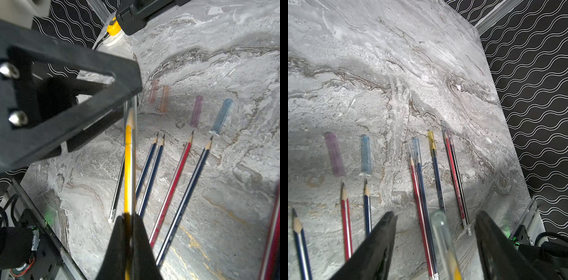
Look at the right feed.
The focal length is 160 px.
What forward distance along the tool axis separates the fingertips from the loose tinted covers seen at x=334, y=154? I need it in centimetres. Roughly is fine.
9
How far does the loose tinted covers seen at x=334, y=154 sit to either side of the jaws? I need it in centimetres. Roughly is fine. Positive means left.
12
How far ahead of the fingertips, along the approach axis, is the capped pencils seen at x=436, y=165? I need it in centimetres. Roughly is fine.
17
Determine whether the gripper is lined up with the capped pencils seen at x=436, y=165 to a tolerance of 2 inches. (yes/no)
No
